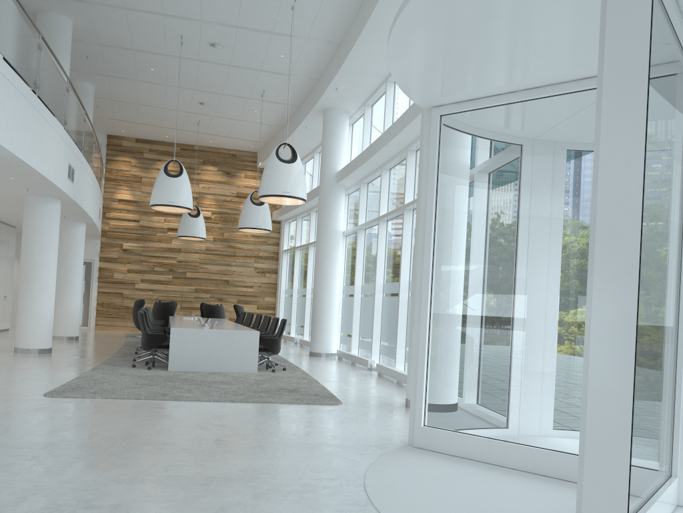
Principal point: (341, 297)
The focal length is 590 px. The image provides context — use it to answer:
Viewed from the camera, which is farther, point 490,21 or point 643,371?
point 490,21

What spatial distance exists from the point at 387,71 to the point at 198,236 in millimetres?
8246

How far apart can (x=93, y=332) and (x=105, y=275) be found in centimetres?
249

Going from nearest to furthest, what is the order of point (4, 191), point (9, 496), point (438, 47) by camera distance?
point (9, 496)
point (438, 47)
point (4, 191)

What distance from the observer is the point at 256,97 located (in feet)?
51.9

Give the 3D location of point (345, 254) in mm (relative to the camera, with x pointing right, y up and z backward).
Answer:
(114, 1135, -15497)

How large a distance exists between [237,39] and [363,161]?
11.9 feet

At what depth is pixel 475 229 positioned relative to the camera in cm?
516

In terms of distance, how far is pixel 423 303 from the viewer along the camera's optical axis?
5409 mm

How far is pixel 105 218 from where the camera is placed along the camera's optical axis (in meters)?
20.3

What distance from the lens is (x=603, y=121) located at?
8.17 ft

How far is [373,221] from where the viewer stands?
12836 mm

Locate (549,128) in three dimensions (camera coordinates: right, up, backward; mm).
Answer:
(1692, 1370, -4803)

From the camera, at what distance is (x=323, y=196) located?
1464cm

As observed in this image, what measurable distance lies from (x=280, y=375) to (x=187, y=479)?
617cm

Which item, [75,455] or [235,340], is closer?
[75,455]

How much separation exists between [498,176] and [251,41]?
29.9ft

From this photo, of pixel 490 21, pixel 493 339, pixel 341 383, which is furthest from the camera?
pixel 341 383

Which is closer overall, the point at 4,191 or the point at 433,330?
the point at 433,330

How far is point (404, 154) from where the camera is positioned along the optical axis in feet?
37.0

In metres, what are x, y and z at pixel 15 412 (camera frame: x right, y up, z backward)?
(-3.28, -1.16, -5.95)

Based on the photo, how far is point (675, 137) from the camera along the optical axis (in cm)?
236

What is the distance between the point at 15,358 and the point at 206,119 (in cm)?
994
